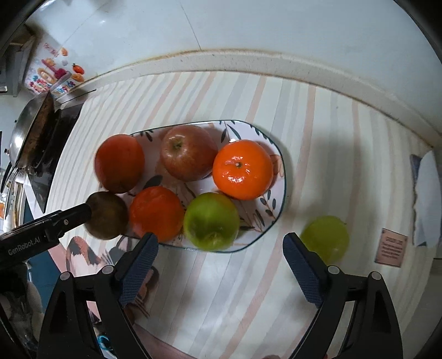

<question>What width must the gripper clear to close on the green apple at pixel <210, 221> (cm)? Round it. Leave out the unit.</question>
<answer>5</answer>
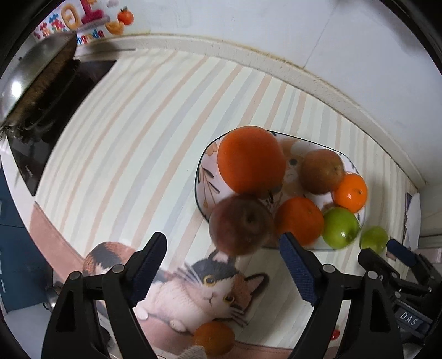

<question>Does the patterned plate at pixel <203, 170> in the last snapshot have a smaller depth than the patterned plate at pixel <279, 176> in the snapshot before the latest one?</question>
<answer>No.</answer>
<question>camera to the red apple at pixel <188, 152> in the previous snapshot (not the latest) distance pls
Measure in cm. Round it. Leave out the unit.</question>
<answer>16</answer>
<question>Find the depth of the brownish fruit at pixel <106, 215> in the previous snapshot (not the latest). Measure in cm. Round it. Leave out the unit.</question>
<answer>16</answer>
